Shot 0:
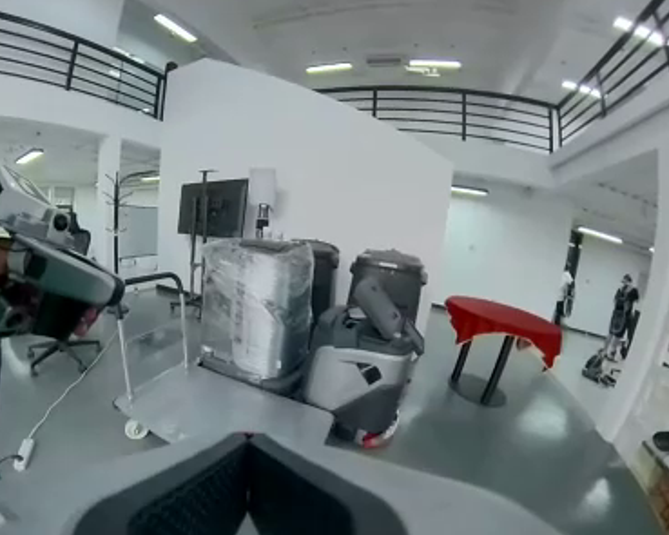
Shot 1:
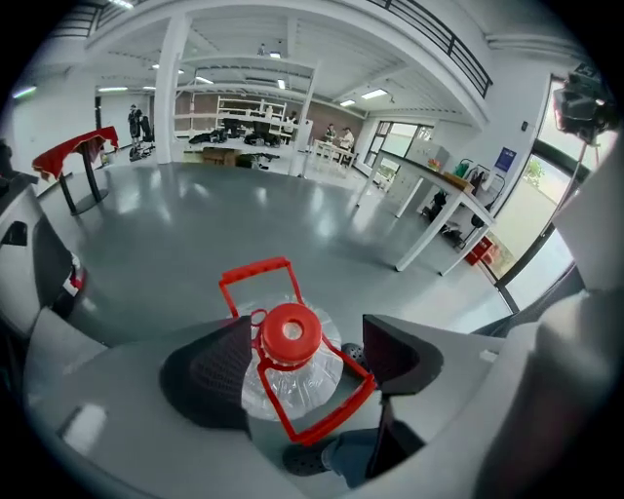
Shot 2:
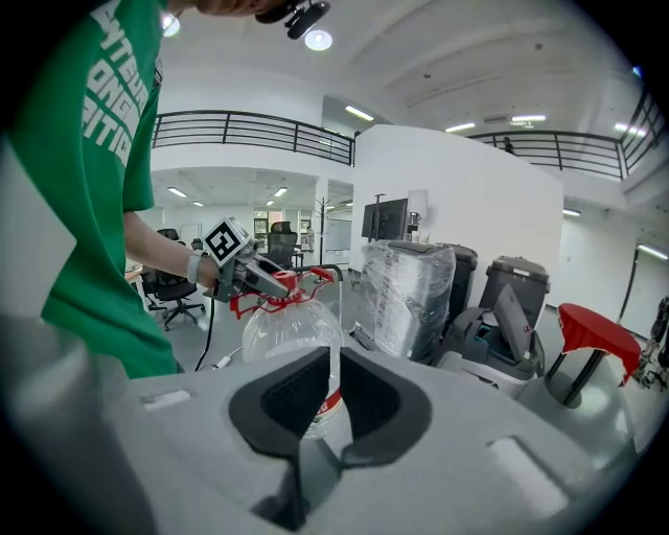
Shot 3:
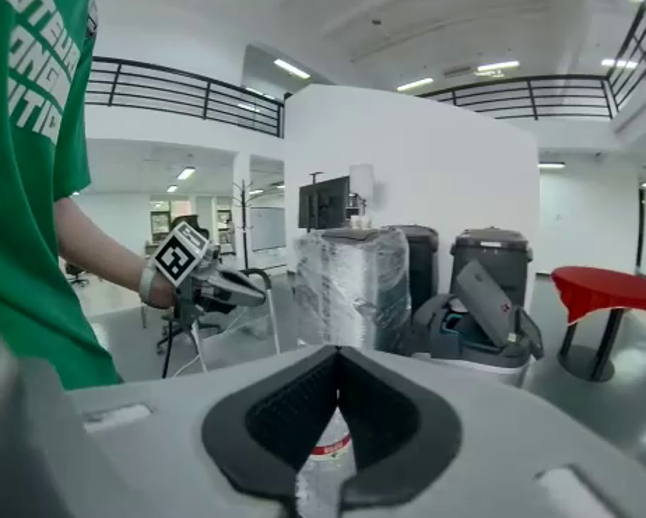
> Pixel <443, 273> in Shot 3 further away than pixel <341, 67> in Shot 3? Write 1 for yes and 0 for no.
0
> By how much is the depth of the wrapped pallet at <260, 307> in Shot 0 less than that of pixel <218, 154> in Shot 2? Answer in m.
0.57 m.
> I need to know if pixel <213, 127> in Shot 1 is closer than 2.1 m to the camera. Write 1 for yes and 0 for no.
0
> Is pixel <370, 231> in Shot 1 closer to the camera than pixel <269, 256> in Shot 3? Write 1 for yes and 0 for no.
1
